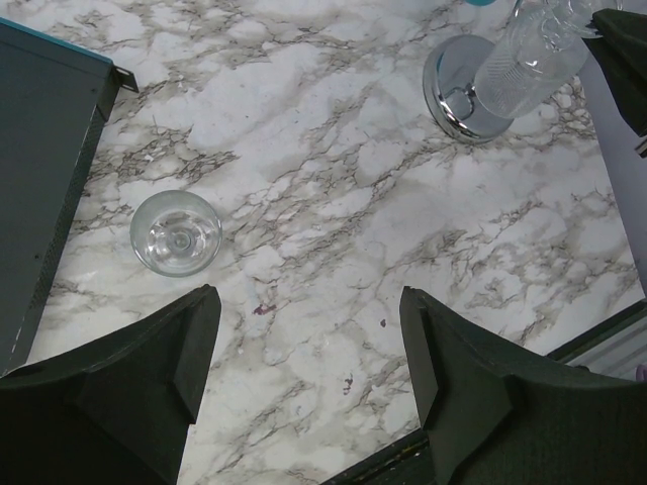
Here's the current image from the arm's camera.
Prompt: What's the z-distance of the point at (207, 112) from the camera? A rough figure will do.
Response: 43 cm

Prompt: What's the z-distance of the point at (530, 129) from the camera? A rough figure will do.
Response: 58 cm

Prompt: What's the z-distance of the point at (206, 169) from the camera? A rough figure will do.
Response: 43 cm

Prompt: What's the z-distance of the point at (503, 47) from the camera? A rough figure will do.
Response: 33 cm

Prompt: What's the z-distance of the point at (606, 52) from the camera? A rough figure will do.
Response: 28 cm

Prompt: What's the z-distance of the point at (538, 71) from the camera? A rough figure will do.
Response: 32 cm

